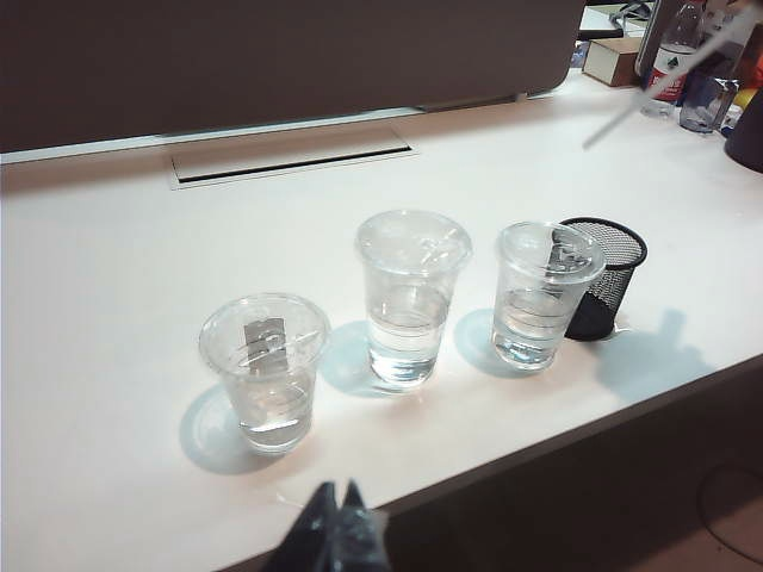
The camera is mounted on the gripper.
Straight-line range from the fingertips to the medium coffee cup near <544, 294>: 39.0 cm.
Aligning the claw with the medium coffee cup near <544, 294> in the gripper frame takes 13.5 cm to the right and 14.8 cm down.
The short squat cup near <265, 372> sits 30.3 cm from the gripper's fingertips.
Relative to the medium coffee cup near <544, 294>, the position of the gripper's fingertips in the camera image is lower.
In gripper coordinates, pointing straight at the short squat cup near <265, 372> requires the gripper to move down.
